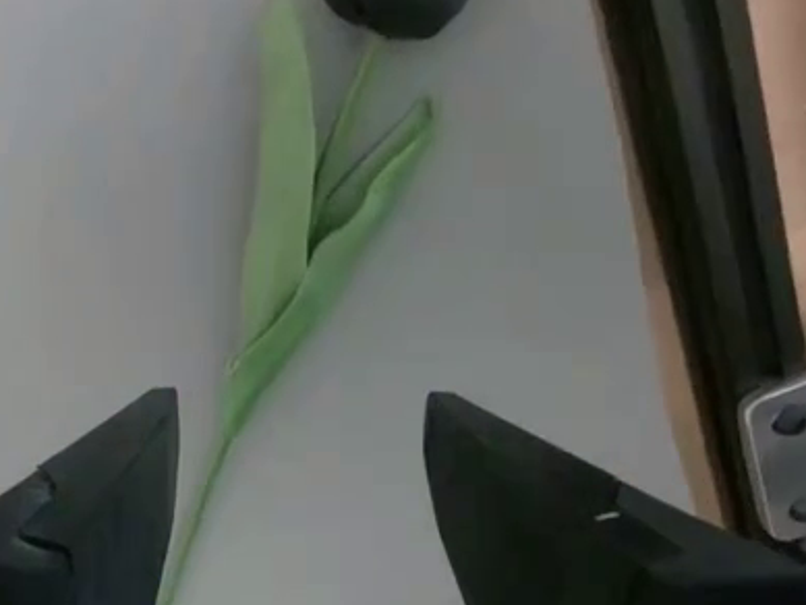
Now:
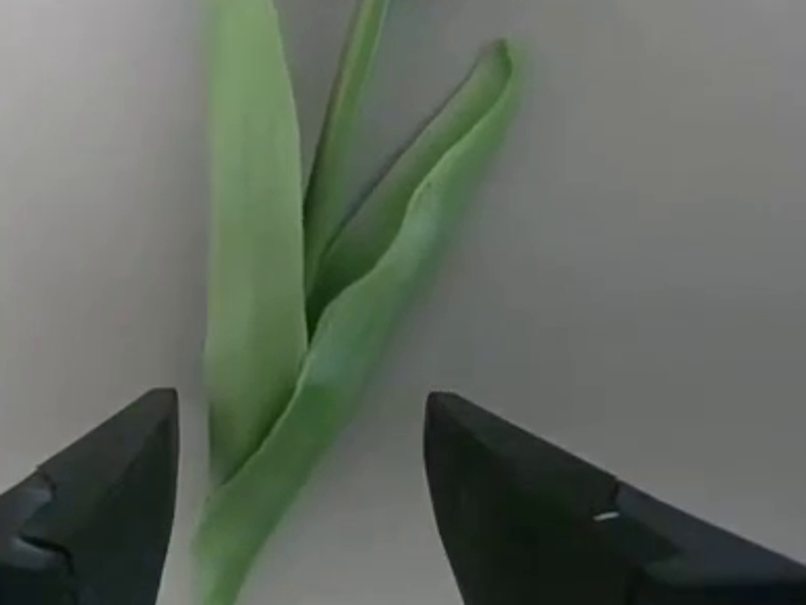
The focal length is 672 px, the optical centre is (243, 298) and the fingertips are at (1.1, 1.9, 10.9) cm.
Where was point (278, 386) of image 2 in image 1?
[286, 292]
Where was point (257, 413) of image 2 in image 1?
[272, 307]
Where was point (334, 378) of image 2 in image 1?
[318, 291]
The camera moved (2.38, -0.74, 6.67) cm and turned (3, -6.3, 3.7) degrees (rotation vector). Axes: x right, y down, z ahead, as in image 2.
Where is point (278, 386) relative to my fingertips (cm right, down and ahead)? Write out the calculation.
Same point in image 1: (286, 292)
Lens distortion: small
Corrected for the turn = (286, 292) rotated by (-3, 6.3, -3.7) degrees = (362, 322)
Parallax in x = 362 - 278 = 84 px
Pixels from centre = 362 - 243 = 119 px
Depth = (focal length * move right - pixels from centre * move ahead) / parallax = (672 * 2.38 - 119 * 6.67) / 84 = (1599.36 - 793.73) / 84 = 805.63 / 84 = 9.6 cm
Right of the camera = (x - centre x) * depth / focal length = (278 - 243) * 9.6 / 672 = 0.5 cm
Down from the camera = (y - centre y) * depth / focal length = (386 - 298) * 9.6 / 672 = 1.3 cm
Offset = (right, down, depth) - fingertips = (0.5, 1.3, 9.6) - (1.1, 1.9, 10.9) = (-0.6, -0.6, -1.3) cm
If I closed now, would that point be between the fingertips? maybe
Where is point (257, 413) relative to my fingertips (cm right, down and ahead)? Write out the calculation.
Same point in image 1: (272, 307)
Lens distortion: small
Corrected for the turn = (272, 307) rotated by (-3, 6.3, -3.7) degrees = (348, 338)
Parallax in x = 348 - 257 = 91 px
Pixels from centre = 348 - 243 = 105 px
Depth = (focal length * move right - pixels from centre * move ahead) / parallax = (672 * 2.38 - 105 * 6.67) / 91 = (1599.36 - 700.35) / 91 = 899.01 / 91 = 9.9 cm
Right of the camera = (x - centre x) * depth / focal length = (257 - 243) * 9.9 / 672 = 0.2 cm
Down from the camera = (y - centre y) * depth / focal length = (413 - 298) * 9.9 / 672 = 1.7 cm
Offset = (right, down, depth) - fingertips = (0.2, 1.7, 9.9) - (1.1, 1.9, 10.9) = (-0.9, -0.2, -1.0) cm
If I closed now, would that point be between the fingertips? yes
